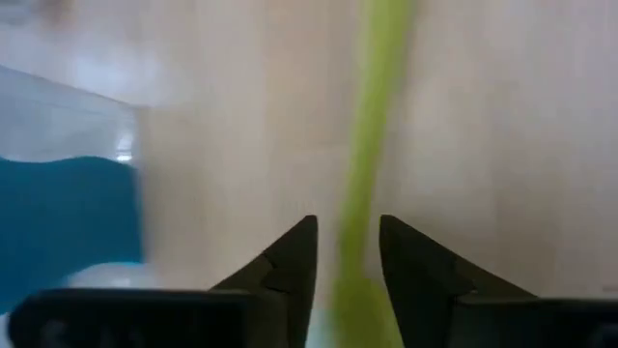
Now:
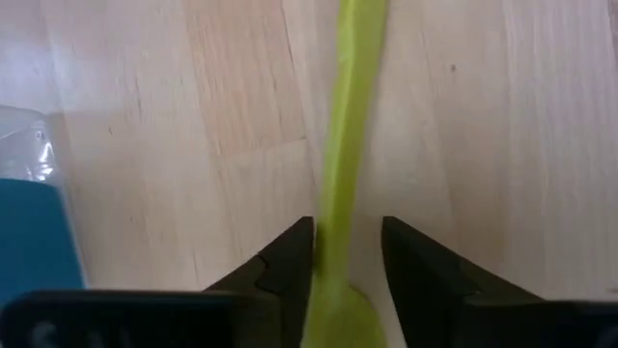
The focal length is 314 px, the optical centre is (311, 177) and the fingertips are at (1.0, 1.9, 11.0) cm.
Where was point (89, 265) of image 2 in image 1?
[152, 247]
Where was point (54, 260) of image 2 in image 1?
[126, 237]
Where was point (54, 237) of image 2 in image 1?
[128, 216]
